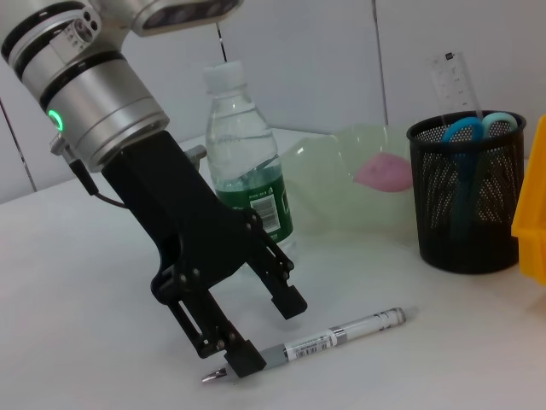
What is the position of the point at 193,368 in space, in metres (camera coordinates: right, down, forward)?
(-0.057, 0.108, 0.346)

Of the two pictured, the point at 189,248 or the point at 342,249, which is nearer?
the point at 189,248

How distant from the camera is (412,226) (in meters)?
0.47

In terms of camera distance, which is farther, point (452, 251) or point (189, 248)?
point (452, 251)

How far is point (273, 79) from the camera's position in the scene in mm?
904

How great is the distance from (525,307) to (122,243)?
40.4cm

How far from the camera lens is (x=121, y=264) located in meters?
0.52

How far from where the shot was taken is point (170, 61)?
37.00 inches

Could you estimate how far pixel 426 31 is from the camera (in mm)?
631

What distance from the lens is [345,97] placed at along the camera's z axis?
2.572 feet

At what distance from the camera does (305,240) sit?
0.50 m

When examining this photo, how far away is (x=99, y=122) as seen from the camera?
11.12 inches

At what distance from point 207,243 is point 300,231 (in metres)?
0.24

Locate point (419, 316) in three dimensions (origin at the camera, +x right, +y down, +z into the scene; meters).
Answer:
(0.095, 0.075, 0.352)

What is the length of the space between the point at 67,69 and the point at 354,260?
26.9 centimetres

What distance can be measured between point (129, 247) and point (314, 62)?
16.70 inches

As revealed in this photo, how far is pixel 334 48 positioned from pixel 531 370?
575 mm

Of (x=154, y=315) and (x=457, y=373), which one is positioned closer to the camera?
(x=457, y=373)

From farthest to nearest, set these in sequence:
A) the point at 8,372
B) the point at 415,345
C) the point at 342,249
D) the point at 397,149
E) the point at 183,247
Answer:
the point at 397,149, the point at 342,249, the point at 8,372, the point at 415,345, the point at 183,247

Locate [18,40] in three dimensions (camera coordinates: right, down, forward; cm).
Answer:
(-14.0, -8.9, 28.1)

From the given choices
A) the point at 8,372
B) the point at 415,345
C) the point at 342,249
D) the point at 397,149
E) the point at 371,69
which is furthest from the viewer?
the point at 371,69

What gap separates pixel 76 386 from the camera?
1.153 feet

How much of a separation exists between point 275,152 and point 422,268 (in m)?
0.15
